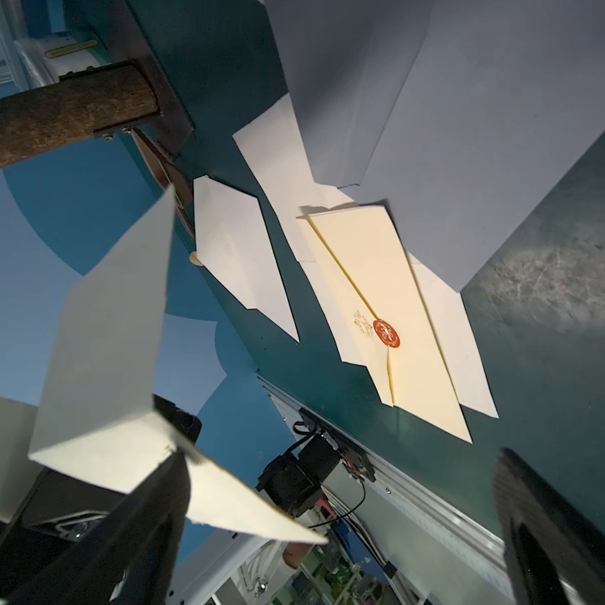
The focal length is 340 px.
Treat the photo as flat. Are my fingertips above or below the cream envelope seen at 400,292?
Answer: below
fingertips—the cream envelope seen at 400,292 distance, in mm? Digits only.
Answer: 177
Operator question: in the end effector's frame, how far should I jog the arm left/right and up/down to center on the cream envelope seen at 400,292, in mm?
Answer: 49 right and 34 down
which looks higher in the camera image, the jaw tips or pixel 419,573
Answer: the jaw tips
